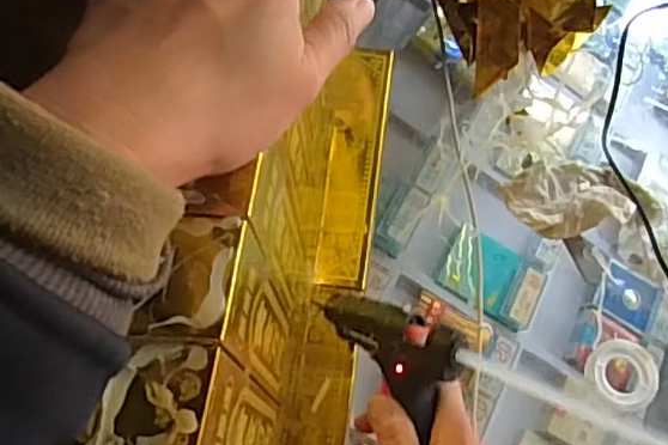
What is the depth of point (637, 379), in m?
0.478
